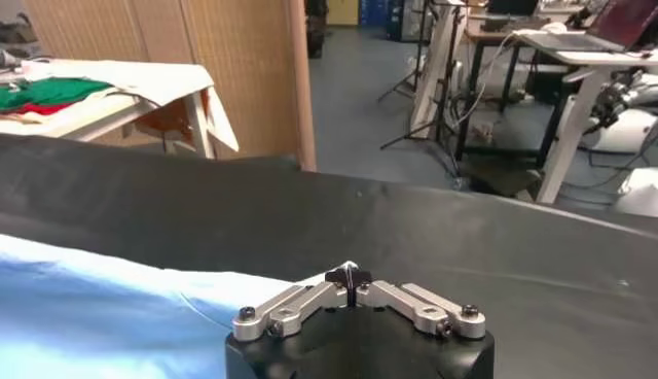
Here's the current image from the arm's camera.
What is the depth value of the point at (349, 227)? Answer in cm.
39.6
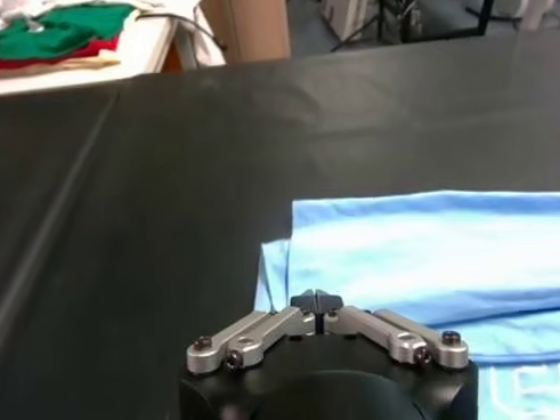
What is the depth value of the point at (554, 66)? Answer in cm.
43.6
